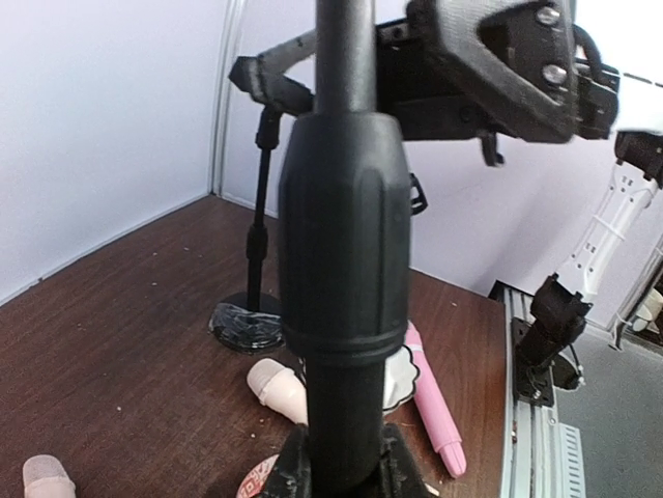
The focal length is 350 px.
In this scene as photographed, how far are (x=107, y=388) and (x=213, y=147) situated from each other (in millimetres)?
629

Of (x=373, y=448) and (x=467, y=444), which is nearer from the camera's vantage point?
(x=373, y=448)

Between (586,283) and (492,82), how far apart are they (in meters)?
0.437

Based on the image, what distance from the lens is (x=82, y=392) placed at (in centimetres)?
30.0

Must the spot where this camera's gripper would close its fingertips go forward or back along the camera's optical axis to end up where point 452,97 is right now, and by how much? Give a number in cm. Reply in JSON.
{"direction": "forward", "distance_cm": 4.3}

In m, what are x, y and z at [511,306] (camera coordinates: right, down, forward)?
(0.338, 0.093, 0.630)

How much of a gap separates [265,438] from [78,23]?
0.630 metres

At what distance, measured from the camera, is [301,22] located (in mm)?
604

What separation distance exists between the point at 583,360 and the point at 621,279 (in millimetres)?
210

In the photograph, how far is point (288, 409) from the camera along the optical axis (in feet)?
1.083

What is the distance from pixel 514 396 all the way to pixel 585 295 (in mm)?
174

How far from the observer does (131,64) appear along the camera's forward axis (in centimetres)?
47.4

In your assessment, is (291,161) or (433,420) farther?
(433,420)

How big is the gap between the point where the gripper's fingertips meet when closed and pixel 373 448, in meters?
0.031

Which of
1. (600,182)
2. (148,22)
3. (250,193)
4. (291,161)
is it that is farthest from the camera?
(250,193)

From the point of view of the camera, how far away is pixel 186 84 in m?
0.621

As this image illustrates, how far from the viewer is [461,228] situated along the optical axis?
0.669 metres

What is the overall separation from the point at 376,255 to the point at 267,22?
0.785 m

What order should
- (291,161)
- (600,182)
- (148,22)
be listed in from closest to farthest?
(291,161) → (148,22) → (600,182)

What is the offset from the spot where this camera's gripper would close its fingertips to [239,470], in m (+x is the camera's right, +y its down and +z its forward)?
(-0.098, 0.150, 0.192)

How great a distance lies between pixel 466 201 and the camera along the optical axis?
2.113 ft

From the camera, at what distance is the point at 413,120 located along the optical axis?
0.493 ft

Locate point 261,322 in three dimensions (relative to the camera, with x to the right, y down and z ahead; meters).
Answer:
(-0.102, 0.081, 0.439)

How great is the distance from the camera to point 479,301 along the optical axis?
0.629 meters

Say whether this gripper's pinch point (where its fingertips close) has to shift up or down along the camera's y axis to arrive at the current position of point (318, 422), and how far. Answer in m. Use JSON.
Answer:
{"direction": "up", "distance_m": 0.022}

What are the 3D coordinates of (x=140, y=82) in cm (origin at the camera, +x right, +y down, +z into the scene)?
(-36.5, -32.2, 51.0)

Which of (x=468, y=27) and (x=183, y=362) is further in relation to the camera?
(x=183, y=362)
